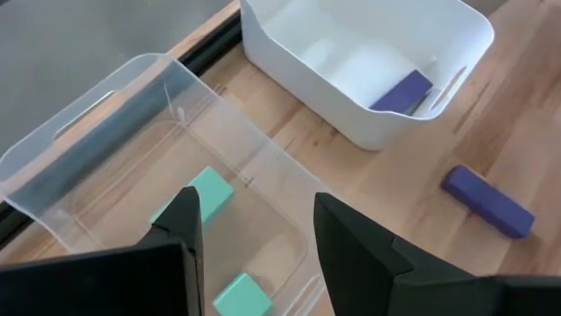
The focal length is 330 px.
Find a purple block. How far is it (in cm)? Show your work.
Location: (487, 201)
Opposite edges: (479, 215), (497, 190)
Apparent size = √((497 - 479)² + (215 - 190)²) = 31 px
True size ≈ 2.7 cm
Distance from the camera = focal length · true size / apparent size = 330 · 2.7 / 31 = 28.7 cm
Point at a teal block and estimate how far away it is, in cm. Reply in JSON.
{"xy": [241, 303], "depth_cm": 22.3}
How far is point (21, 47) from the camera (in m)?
1.282
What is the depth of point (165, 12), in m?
1.423
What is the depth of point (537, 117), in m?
0.349
